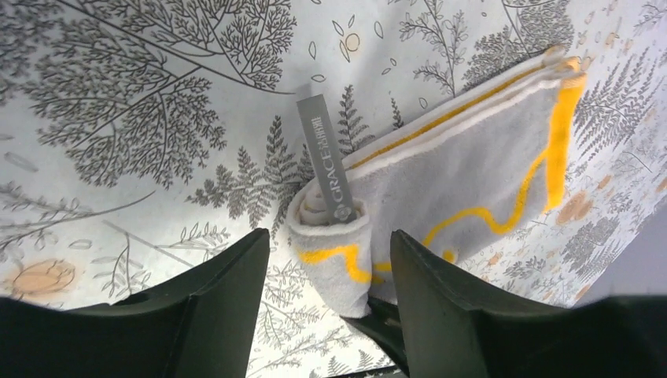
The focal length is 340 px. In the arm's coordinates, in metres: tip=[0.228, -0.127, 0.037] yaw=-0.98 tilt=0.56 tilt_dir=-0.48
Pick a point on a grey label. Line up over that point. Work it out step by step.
Grey label: pixel (315, 121)
Where the gripper would land: (309, 211)
Gap right in the image ≈ 0.009 m
Gap up in the image ≈ 0.042 m
Image right, in the arm's axes = (cos(yaw), sin(yaw)) = (cos(-0.98), sin(-0.98)) = (0.557, -0.830)
Image up, in the arm's axes = (-sin(yaw), cos(yaw)) = (0.830, 0.557)
Move = gap right × image right + gap up × image up = 0.009 × (0.557, -0.830) + 0.042 × (0.830, 0.557) = (0.040, 0.016) m
New position = tip + move = (0.228, -0.127) + (0.040, 0.016) = (0.268, -0.111) m
Length of the move = √(0.040² + 0.016²) = 0.043 m
Already lined up (within 0.02 m)? 0.043 ≥ 0.02, so no
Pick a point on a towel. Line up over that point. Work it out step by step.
Towel: pixel (455, 179)
Where the gripper would land: (309, 211)
Gap right in the image ≈ 0.113 m
Gap up in the image ≈ -0.023 m (measured parallel to the ground, though from here the point appears above the landing spot)
Image right, in the arm's axes = (cos(yaw), sin(yaw)) = (cos(-0.98), sin(-0.98)) = (0.557, -0.830)
Image up, in the arm's axes = (-sin(yaw), cos(yaw)) = (0.830, 0.557)
Move = gap right × image right + gap up × image up = 0.113 × (0.557, -0.830) + (-0.023) × (0.830, 0.557) = (0.044, -0.107) m
New position = tip + move = (0.228, -0.127) + (0.044, -0.107) = (0.272, -0.234) m
Length of the move = √(0.044² + (-0.107)²) = 0.116 m
Already lined up (within 0.02 m)? 0.116 ≥ 0.02, so no
